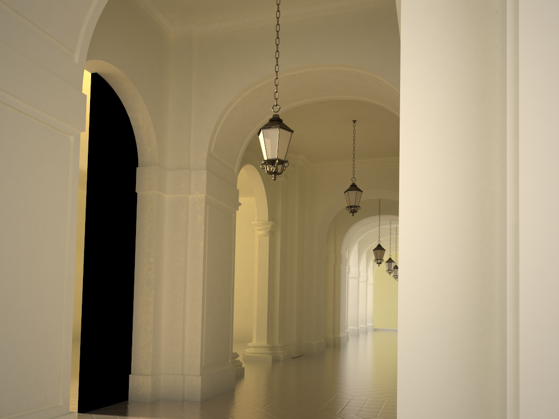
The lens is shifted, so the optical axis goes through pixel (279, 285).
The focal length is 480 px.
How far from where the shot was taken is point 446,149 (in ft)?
9.33

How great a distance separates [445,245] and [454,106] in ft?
2.73

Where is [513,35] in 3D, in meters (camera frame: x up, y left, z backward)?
(1.27, -1.19, -2.42)

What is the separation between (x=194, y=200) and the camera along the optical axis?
8408 millimetres

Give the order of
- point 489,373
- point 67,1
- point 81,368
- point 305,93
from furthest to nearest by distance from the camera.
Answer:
point 305,93
point 81,368
point 67,1
point 489,373

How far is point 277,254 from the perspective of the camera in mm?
14999

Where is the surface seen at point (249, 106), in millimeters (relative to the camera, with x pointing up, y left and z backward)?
(3293, 545, -8761)

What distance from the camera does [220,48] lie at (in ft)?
27.6

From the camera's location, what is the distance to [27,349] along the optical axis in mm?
4706

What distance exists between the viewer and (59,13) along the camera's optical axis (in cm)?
496

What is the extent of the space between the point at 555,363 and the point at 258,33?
7747 mm

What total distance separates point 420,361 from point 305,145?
41.9ft

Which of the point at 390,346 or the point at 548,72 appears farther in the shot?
the point at 390,346

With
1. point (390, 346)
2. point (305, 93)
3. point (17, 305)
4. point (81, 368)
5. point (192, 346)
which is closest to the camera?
point (17, 305)

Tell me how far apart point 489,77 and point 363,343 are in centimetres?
2039

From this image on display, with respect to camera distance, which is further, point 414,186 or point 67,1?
point 67,1

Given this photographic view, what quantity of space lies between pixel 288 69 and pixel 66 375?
591 centimetres

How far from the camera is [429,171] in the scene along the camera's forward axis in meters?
2.86

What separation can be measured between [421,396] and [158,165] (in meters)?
6.72

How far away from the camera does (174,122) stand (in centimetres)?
849

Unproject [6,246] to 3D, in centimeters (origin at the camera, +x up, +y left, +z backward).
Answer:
(36, 255, -447)

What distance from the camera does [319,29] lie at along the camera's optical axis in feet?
25.8
